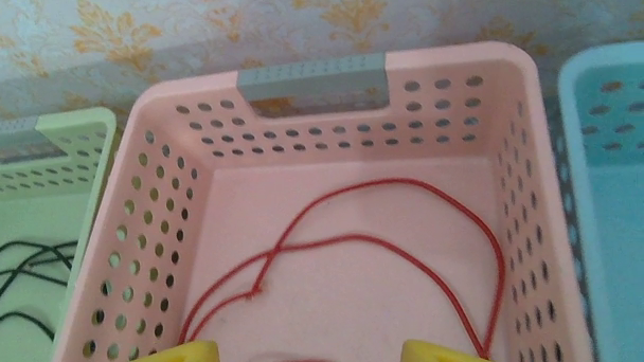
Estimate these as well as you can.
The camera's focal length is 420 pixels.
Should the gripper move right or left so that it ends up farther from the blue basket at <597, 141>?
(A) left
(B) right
(A)
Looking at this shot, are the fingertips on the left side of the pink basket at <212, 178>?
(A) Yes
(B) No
(B)
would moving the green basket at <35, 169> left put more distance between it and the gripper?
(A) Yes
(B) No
(A)
